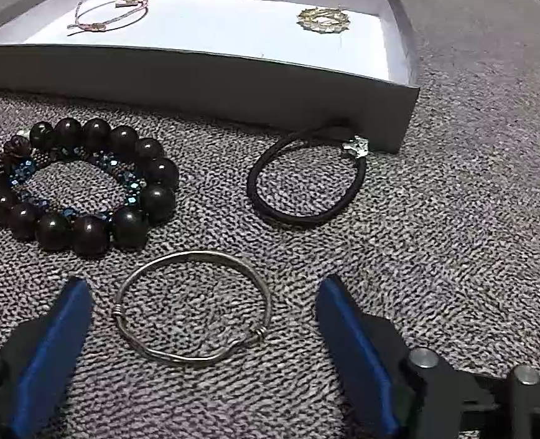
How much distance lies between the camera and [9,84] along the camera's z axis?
18.9cm

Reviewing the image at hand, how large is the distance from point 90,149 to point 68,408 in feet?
0.384

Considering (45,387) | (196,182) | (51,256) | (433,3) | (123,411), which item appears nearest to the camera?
(45,387)

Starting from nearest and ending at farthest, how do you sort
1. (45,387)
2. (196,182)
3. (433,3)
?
(45,387)
(196,182)
(433,3)

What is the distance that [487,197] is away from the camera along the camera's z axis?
0.519ft

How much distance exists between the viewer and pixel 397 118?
6.36 inches

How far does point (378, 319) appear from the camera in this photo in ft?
0.314

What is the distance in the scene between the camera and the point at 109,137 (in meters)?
0.159

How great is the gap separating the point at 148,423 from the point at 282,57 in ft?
0.704

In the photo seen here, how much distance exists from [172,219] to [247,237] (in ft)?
0.097

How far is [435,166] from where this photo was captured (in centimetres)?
17.0

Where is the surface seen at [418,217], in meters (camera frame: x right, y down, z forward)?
(0.061, 0.000, 0.147)

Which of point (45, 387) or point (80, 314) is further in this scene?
point (80, 314)

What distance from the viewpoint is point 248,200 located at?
150 millimetres

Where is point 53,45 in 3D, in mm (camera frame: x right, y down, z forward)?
(-110, -91, 162)

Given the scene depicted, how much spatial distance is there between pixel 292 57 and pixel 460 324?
0.185 m

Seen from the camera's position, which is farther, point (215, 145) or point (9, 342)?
point (215, 145)

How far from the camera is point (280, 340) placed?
0.110 meters

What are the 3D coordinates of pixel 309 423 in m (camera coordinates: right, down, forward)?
(0.013, 0.056, 0.095)

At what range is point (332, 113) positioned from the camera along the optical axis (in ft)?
0.548

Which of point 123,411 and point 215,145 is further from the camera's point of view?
point 215,145

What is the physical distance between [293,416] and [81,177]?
0.131 m

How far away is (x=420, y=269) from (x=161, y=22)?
0.258 meters
